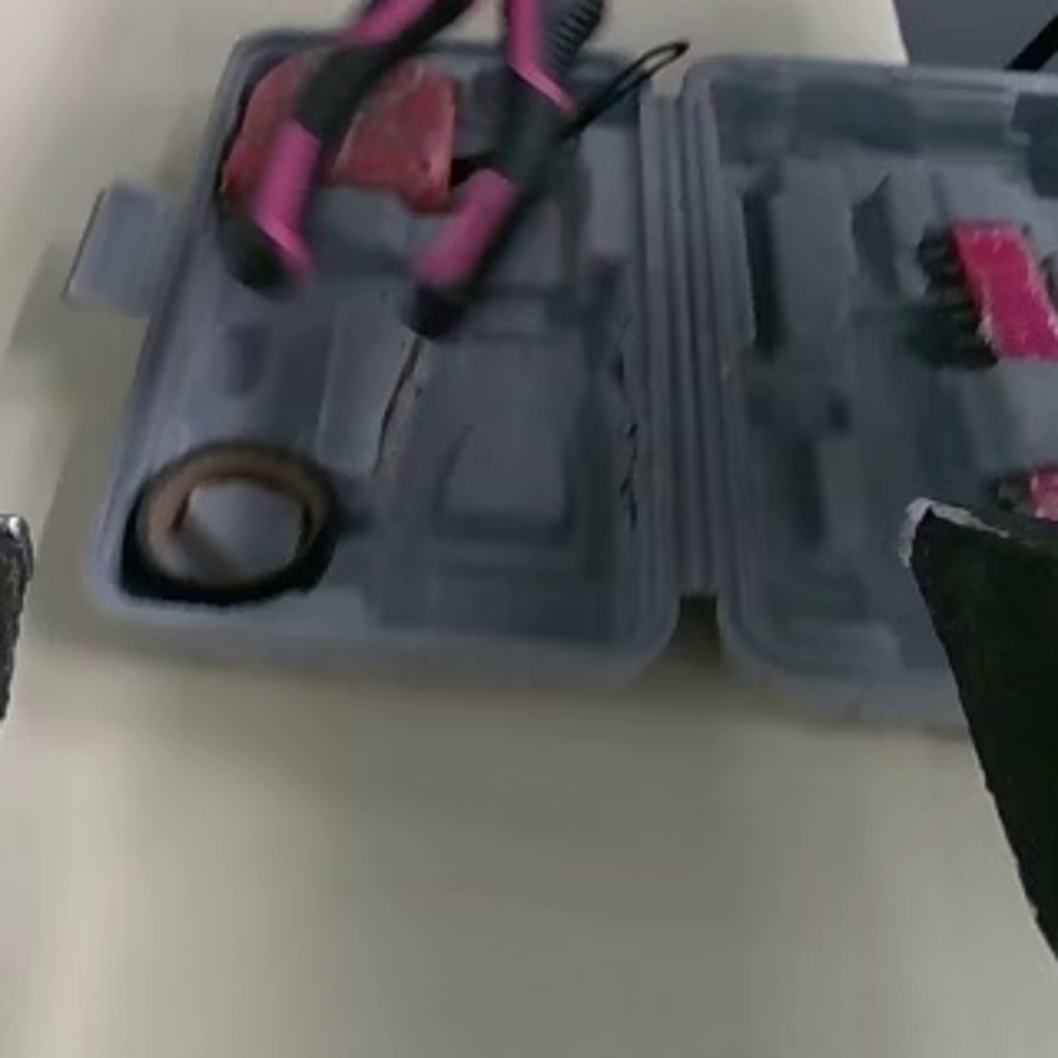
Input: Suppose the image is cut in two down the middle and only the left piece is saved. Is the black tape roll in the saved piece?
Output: Yes
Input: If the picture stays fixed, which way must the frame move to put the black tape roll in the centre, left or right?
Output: Left
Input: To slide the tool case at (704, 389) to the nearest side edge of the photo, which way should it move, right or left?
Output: Right
